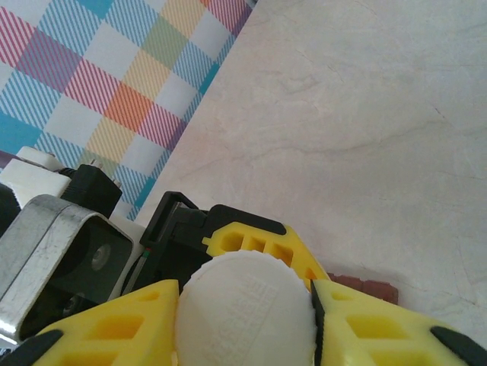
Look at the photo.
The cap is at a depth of 8.2 cm.
